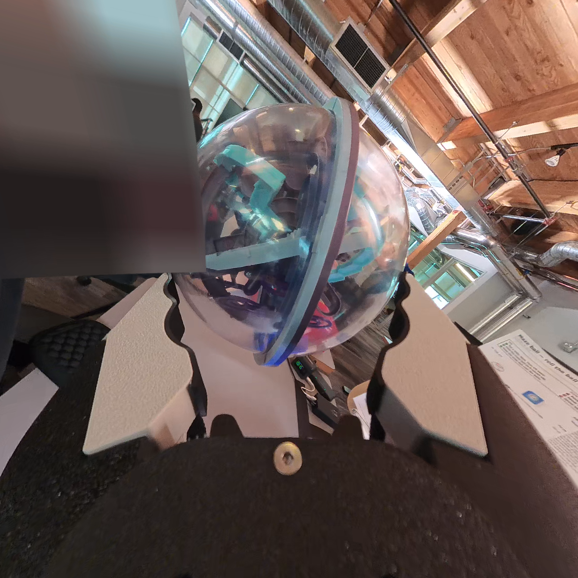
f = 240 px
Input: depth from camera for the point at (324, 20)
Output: 2696 mm.
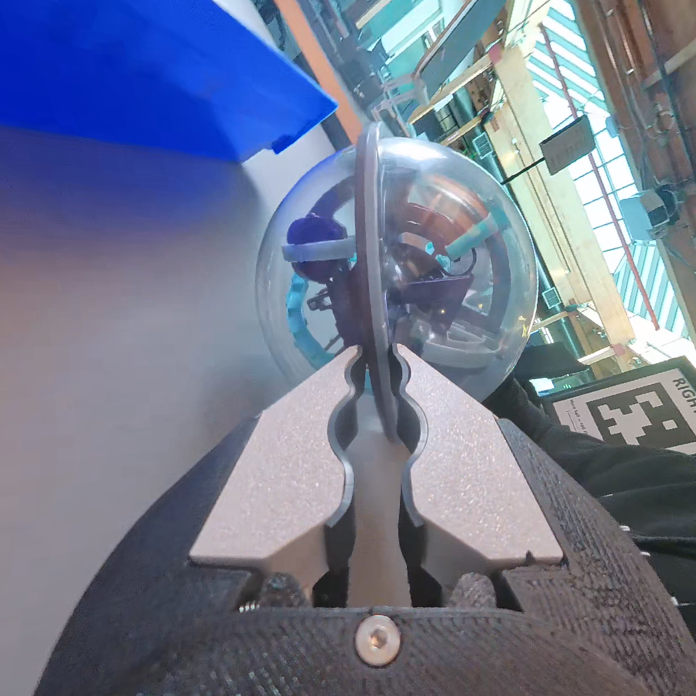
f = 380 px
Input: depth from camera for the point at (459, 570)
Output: 62 mm.
